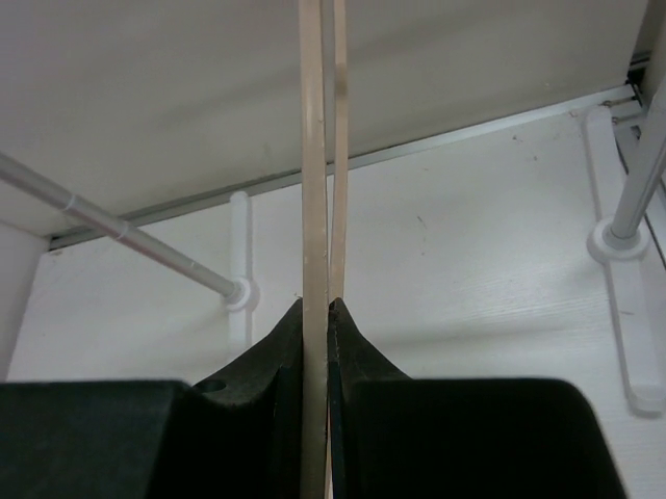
depth of the spot at (x=551, y=230)
In cm, please. Number only.
52.3

Give me the range from the camera to the spot at (x=256, y=32). In cm, please. Number only.
49.4

How far does the spot at (x=368, y=464) lie from the point of view of this shot? In cm, please. Number only.
3.0

